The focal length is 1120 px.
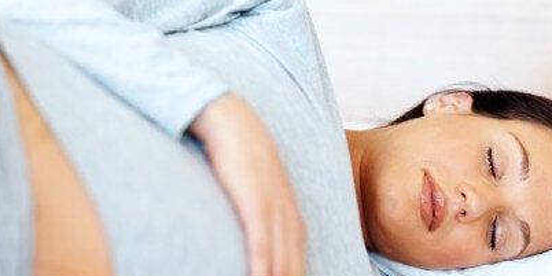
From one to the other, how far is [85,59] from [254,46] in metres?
0.27

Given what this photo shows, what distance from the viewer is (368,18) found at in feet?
6.19

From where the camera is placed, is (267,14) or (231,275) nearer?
(231,275)

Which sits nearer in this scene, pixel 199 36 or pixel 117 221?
pixel 117 221

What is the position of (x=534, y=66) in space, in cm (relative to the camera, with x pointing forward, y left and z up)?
(184, -43, 12)

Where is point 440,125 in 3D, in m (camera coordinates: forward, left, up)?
(1.38, -0.20, 0.02)

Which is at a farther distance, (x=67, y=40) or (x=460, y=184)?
(x=460, y=184)

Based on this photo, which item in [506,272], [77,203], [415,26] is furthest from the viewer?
[415,26]

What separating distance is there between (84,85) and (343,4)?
3.18 ft

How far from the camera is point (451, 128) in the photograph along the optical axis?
54.2 inches

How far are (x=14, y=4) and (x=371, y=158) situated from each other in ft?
1.66

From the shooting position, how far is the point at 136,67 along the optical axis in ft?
3.39

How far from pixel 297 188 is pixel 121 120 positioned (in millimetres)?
226

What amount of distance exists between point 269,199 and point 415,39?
935mm

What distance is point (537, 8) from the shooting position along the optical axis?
183 centimetres

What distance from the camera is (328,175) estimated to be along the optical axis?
1.18m

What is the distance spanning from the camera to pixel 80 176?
91 cm

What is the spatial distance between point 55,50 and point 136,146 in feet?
0.49

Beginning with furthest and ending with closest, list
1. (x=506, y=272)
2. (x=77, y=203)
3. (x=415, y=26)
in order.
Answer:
(x=415, y=26), (x=506, y=272), (x=77, y=203)

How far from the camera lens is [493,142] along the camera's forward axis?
1.37 m

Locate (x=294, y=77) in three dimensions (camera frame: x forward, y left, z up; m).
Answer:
(1.25, -0.02, 0.07)

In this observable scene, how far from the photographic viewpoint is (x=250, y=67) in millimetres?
1203

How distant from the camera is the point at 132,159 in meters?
0.94
